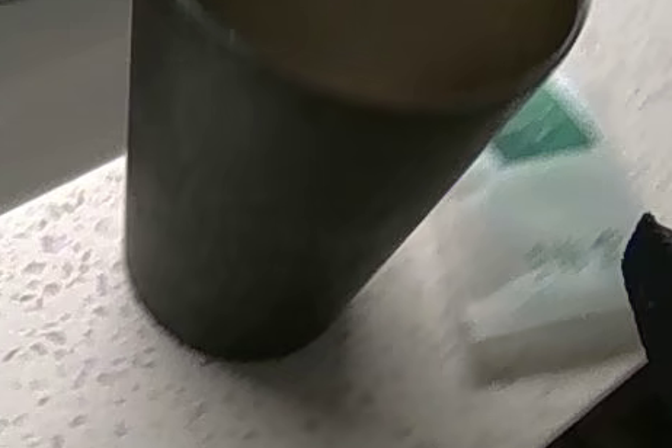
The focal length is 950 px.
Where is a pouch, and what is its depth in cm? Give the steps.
Pixel: (556, 242)
Opposite edges: (439, 248), (645, 210)
Apparent size = sqrt((645 - 439)**2 + (248 - 210)**2) = 209 px
Physical size ~ 5.7 cm
Distance = focal length * physical size / apparent size = 950 * 5.7 / 209 = 25.9 cm
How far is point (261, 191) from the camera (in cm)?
16.6
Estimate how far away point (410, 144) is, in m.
0.15
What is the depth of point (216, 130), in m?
0.16
